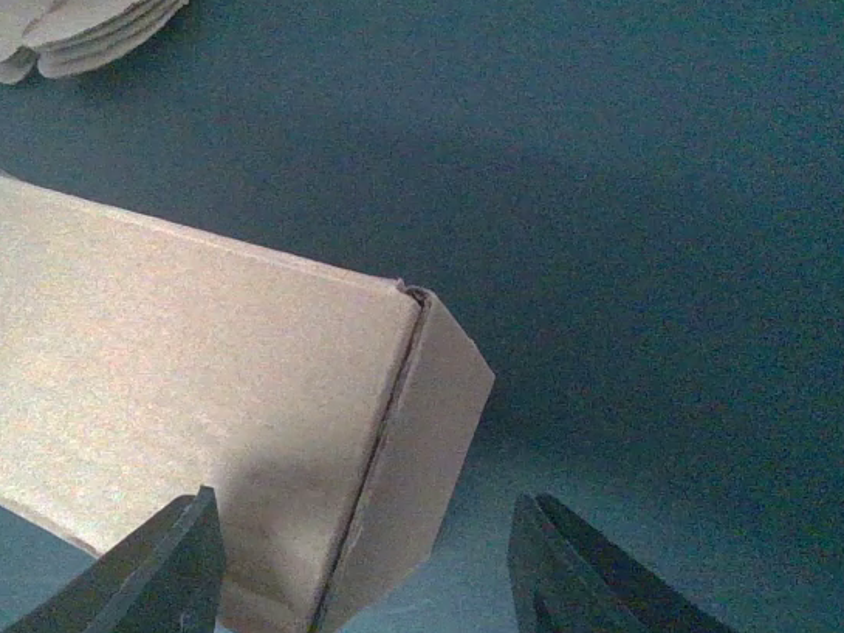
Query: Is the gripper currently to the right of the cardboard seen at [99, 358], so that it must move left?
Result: yep
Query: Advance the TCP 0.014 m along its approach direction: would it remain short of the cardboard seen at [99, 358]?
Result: yep
